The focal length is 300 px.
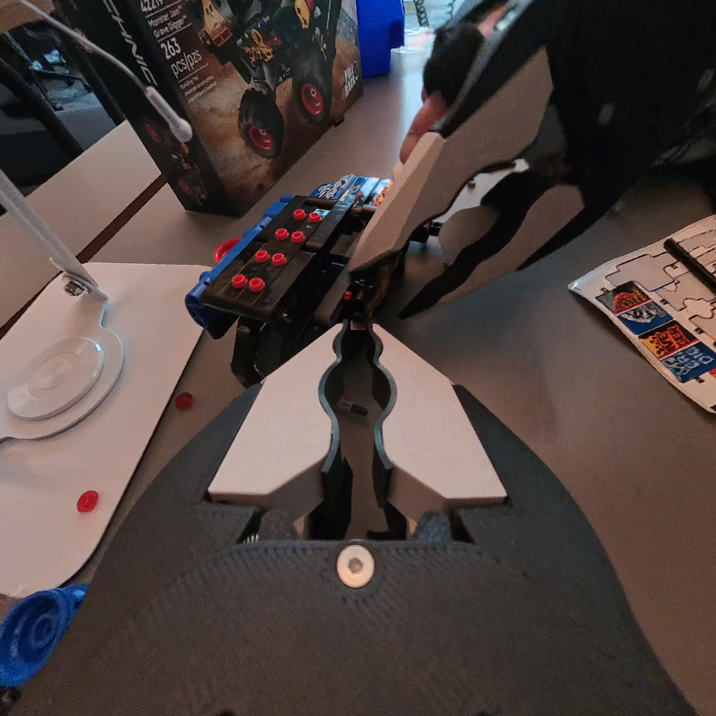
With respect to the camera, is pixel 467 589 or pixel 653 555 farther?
pixel 653 555

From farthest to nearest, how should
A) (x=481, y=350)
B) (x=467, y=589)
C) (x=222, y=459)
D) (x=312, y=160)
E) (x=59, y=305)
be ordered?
1. (x=312, y=160)
2. (x=59, y=305)
3. (x=481, y=350)
4. (x=222, y=459)
5. (x=467, y=589)

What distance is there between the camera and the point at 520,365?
0.597ft

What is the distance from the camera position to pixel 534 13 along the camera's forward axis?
0.10 meters

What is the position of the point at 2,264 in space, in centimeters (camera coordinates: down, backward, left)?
(-9.2, -29.7, 35.2)

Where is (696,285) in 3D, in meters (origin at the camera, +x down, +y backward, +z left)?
(-0.047, -0.194, -0.218)

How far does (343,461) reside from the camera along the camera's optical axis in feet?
0.54

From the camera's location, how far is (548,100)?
11.5 centimetres

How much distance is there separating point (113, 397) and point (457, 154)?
0.24m

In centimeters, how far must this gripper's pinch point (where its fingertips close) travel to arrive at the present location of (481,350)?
8.8

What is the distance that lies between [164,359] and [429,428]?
20.5 centimetres

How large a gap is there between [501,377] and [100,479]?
24.2 cm

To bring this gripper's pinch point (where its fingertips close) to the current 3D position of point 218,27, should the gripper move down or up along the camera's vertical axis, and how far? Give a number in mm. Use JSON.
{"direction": "up", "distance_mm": 218}

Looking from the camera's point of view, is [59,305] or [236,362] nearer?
[236,362]

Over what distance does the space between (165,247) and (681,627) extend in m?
0.41

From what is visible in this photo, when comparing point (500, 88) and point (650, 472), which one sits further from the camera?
point (650, 472)

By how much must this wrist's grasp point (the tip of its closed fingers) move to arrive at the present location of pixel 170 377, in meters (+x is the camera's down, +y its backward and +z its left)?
(0.029, -0.052, 0.127)

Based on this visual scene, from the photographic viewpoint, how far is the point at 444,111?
0.13m

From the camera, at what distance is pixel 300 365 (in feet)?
0.34

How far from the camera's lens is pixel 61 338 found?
228mm

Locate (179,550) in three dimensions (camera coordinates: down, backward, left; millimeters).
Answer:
(35, -55, 33)

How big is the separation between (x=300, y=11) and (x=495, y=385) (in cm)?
35.7

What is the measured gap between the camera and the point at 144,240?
11.41 inches

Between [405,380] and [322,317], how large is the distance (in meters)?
0.06

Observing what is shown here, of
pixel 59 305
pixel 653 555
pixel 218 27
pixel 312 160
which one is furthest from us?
pixel 312 160

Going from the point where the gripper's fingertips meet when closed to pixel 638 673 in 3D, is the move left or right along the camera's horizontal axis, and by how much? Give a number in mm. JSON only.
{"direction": "right", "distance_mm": 39}

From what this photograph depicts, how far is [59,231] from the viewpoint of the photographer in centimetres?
31.5
